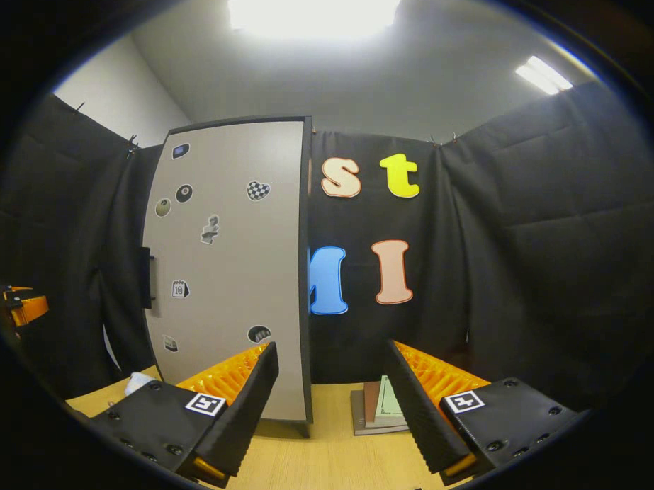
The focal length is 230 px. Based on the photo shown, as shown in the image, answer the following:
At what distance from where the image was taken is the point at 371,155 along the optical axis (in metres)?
1.011

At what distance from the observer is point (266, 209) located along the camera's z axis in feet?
1.295

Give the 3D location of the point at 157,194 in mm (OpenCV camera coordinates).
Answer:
(-376, -130, 386)

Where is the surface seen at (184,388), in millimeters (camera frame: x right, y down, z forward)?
(-70, 78, 71)

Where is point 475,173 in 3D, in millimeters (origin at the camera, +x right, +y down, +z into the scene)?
(645, -357, 780)

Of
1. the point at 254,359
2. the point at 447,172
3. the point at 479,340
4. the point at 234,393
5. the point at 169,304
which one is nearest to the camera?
the point at 234,393

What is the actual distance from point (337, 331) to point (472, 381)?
0.819 meters

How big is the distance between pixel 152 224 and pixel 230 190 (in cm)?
20.0

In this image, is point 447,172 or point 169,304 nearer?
point 169,304

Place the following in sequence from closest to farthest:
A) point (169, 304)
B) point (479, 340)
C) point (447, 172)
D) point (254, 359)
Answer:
point (254, 359) < point (169, 304) < point (479, 340) < point (447, 172)

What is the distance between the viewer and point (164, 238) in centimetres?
37.4

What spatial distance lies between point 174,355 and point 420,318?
33.71 inches

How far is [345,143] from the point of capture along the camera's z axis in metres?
1.028

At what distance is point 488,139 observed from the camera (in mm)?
733

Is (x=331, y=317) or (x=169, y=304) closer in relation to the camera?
(x=169, y=304)

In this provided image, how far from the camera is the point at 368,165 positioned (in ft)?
3.269

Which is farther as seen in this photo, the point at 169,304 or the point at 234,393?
the point at 169,304

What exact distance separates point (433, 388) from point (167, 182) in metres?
0.563

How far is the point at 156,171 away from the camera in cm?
39.4

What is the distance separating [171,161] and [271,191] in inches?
10.93

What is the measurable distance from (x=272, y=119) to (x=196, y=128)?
0.190m

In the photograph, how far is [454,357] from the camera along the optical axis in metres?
0.719

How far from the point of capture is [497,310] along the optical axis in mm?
624
